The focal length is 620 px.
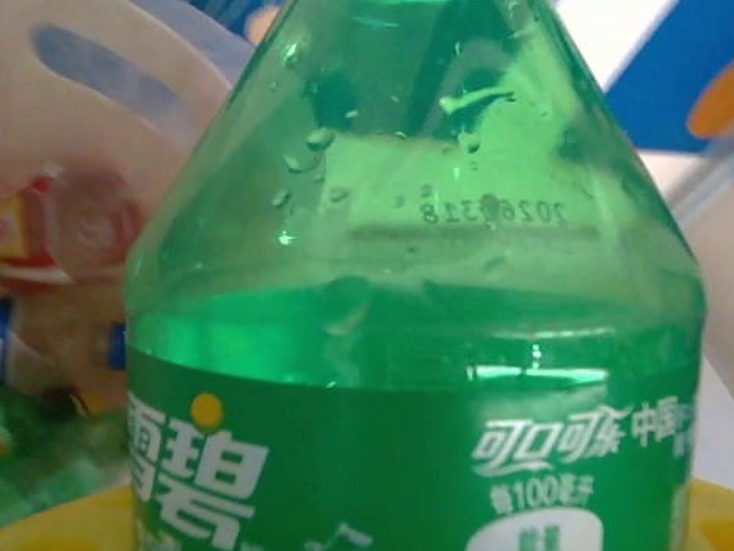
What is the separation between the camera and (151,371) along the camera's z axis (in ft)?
0.20

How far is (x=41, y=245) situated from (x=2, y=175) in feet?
0.25

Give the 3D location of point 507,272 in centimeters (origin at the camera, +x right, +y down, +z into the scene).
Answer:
(1.3, 0.0, 5.5)

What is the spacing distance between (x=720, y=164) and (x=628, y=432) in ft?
2.81

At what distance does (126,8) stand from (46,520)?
9.89 inches

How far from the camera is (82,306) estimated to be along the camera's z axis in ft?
1.22

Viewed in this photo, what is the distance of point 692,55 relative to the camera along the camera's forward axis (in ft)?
2.00

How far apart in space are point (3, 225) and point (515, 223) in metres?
0.32

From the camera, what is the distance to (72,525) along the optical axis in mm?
74

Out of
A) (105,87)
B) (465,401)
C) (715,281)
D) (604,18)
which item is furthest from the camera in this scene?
(715,281)

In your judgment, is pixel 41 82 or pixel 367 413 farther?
pixel 41 82

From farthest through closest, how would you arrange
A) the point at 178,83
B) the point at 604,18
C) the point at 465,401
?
the point at 604,18 → the point at 178,83 → the point at 465,401

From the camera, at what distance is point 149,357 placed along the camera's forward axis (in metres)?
0.06

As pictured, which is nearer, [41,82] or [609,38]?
[41,82]

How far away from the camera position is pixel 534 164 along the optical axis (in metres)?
0.06

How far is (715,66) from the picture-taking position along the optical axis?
2.091 feet

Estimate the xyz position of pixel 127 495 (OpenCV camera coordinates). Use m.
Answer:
(-0.031, 0.029, 0.082)

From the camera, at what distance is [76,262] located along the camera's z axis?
0.30 m

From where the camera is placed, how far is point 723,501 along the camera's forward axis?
7.4 cm

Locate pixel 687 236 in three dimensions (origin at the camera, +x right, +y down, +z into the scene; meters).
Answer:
(0.452, -0.055, 0.848)

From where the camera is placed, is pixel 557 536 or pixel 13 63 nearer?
pixel 557 536

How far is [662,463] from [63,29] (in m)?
0.31

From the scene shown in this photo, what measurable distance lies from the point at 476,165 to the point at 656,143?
2.501 ft
